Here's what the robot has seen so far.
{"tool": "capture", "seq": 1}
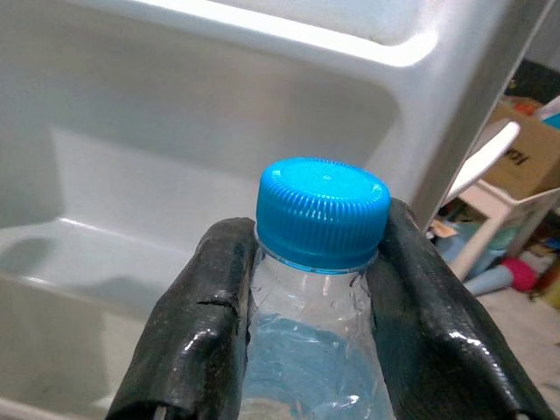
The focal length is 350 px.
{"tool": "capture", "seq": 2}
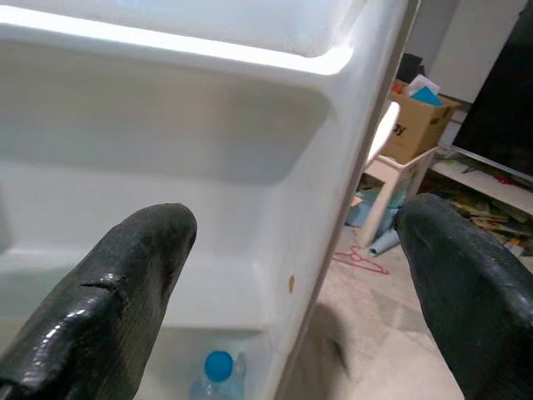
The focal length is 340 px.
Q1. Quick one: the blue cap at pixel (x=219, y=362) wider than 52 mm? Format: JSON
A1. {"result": false}

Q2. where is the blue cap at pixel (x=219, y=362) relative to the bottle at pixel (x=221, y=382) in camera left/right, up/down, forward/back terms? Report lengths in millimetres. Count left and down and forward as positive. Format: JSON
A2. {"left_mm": 1, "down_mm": -26, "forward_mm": -8}

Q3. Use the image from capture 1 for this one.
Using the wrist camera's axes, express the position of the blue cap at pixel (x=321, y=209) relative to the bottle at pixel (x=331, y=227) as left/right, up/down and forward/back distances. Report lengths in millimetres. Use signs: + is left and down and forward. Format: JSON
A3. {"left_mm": 2, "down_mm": -4, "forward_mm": 0}

